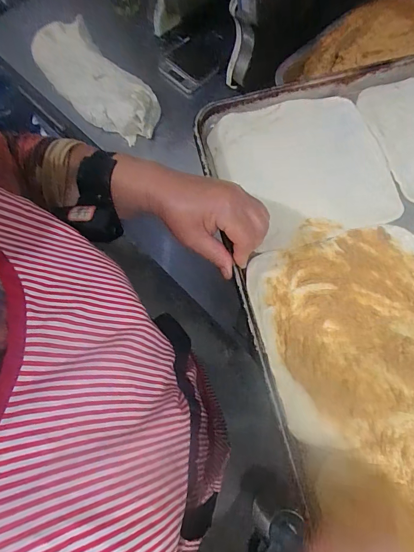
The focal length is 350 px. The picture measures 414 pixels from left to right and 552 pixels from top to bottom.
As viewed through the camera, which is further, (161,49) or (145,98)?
(161,49)

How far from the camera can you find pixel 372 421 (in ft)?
1.059

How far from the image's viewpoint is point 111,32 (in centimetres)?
81.2

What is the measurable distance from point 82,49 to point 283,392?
2.475 ft

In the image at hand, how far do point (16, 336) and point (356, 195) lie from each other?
37.1cm

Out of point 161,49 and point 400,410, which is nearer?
point 400,410

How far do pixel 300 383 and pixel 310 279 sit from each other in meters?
0.106

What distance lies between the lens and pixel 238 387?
130.6cm

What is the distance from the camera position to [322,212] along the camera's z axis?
1.322ft

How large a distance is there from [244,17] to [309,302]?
489 mm

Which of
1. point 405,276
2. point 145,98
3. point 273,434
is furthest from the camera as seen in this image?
point 273,434

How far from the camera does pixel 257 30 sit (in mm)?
581

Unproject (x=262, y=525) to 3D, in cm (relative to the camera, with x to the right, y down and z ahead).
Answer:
(16.9, 76.2, 108.0)

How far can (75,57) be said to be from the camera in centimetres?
70.5

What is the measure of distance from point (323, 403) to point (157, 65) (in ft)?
2.431

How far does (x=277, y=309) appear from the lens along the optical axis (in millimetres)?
361

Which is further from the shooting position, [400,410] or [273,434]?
[273,434]

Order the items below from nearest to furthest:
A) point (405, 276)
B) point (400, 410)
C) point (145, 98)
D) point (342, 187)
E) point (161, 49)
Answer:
1. point (400, 410)
2. point (405, 276)
3. point (342, 187)
4. point (145, 98)
5. point (161, 49)

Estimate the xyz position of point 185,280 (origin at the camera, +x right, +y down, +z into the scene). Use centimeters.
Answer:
(-6.5, 1.3, 105.1)

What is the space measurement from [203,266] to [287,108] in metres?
0.520

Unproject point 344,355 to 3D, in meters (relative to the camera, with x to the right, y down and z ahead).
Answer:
(0.135, 0.077, 0.345)

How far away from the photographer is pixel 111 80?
26.84 inches

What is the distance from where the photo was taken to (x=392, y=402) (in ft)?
1.082
